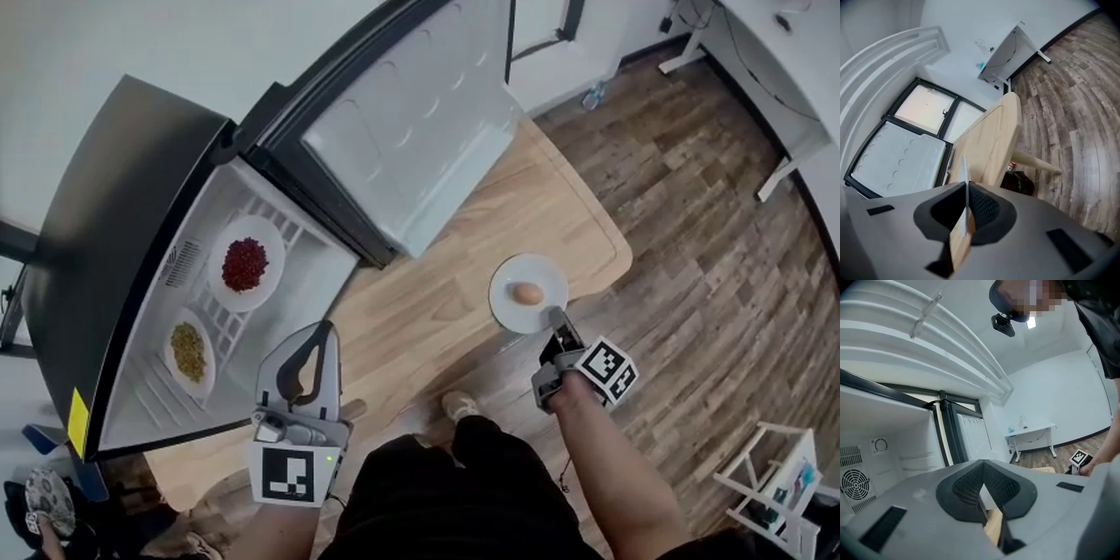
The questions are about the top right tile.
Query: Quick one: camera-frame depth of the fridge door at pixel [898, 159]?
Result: 0.265 m.
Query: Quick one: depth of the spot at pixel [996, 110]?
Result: 0.220 m.
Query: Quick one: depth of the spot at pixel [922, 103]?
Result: 1.037 m.
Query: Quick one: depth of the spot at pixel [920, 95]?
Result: 1.042 m.
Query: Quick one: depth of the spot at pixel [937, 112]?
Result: 1.133 m.
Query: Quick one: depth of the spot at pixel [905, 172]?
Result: 0.262 m.
